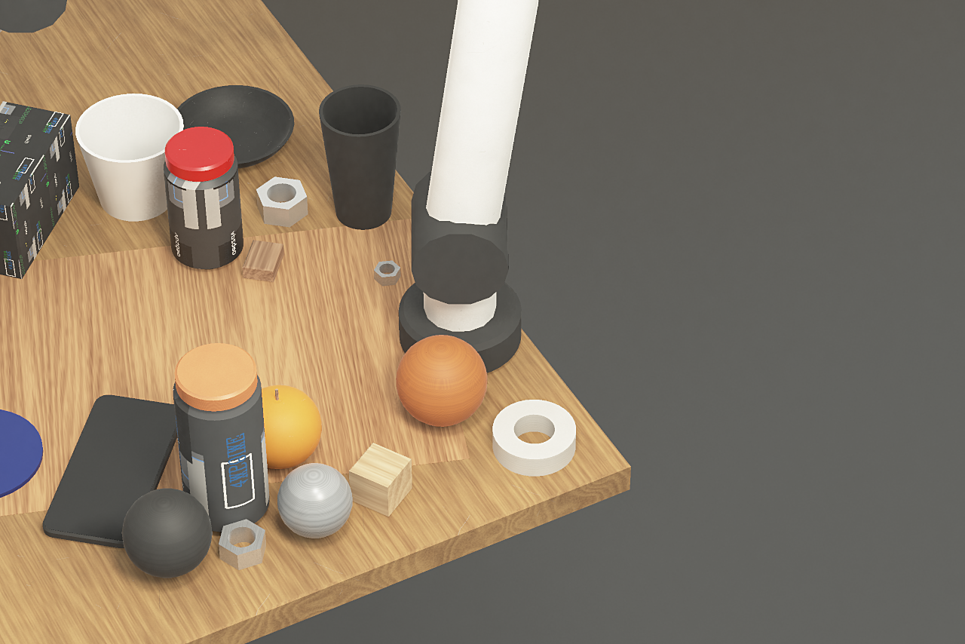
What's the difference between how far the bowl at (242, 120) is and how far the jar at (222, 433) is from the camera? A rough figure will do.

43 cm.

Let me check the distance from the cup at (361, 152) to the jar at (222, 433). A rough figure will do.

35 cm.

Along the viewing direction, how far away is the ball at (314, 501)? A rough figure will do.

218 cm.

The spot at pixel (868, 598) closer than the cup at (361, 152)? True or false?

False.

